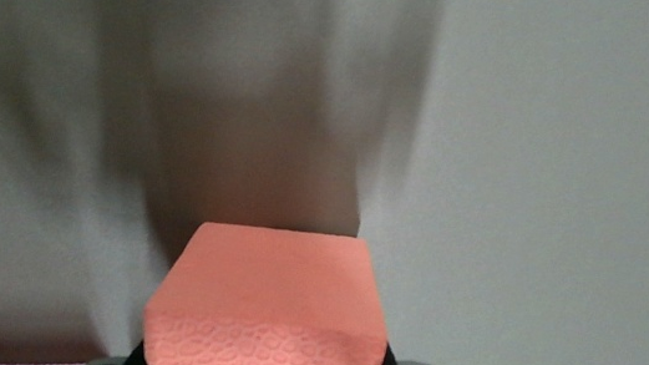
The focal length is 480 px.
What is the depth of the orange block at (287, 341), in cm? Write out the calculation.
Physical size ≈ 5.8 cm
Opposite edges: (145, 341), (385, 341)
Apparent size = 385 - 145 = 240 px
Distance from the camera = focal length * physical size / apparent size = 480 * 5.8 / 240 = 11.6 cm
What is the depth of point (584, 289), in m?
0.207
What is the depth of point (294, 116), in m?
0.153
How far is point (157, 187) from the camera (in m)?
0.160
